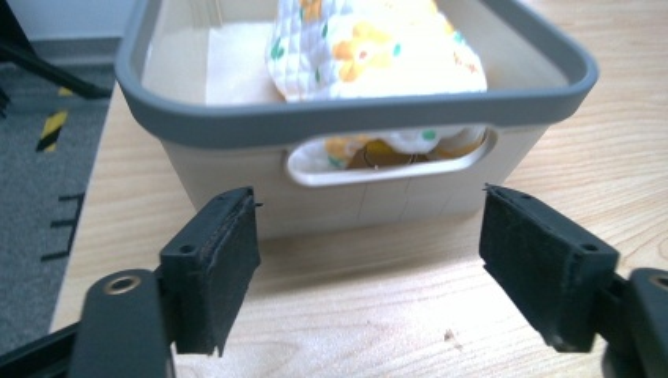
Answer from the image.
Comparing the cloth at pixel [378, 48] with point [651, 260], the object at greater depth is point [651, 260].
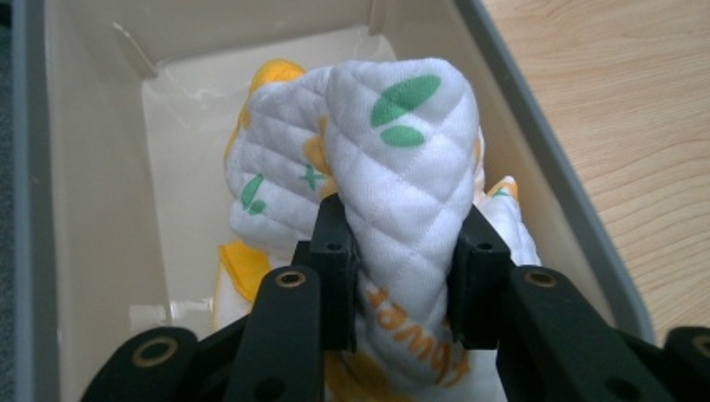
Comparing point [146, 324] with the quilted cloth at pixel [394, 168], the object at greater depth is point [146, 324].
